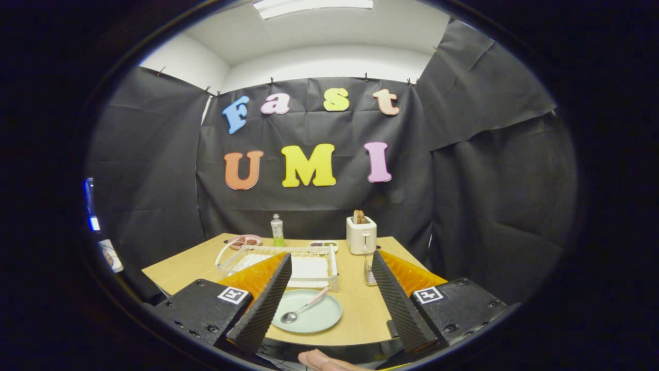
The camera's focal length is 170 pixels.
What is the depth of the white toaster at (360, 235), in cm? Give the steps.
Physical span ≈ 14.0 cm
Edge pixels: (346, 235), (376, 235)
Apparent span = 376 − 346 = 30 px
Distance = focal length × physical span / apparent span = 170 × 14.0 / 30 = 79.3 cm
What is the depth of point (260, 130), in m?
1.033
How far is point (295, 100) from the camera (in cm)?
103.4
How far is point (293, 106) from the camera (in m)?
1.035
